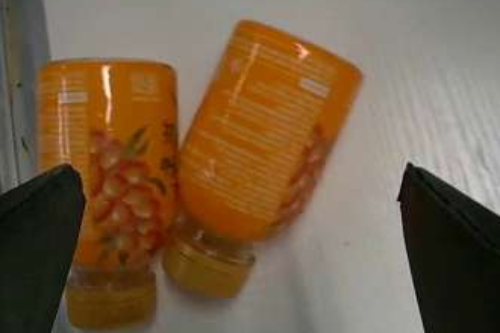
- 100 mm of clearance, enough for the orange bottle at (270, 118)? (yes/no)
- yes
- Estimate the actual length of the orange bottle at (270, 118). Reply in plain English.
- 118 mm or so.
- Distance of the yellow cap at (199, 271) relative to the orange bottle at (270, 118)? Reply in plain English.
- Around 75 mm.
- Find the depth of the orange bottle at (270, 118). Reply in plain English.
- About 243 mm from the camera.
